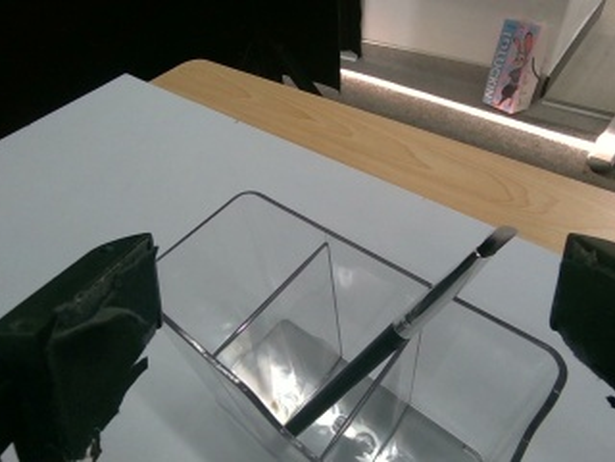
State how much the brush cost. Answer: The photo can't show what the brush cost, so I can't tell.
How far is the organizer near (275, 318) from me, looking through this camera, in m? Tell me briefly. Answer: Looks like 0.15 m.
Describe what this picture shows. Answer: Two dark gripper fingers flank a clear divided container holding a brush on a white surface, with a wooden edge, a strip of light and a colourful box in the background.
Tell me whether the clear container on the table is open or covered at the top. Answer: The clear container is open at the top.
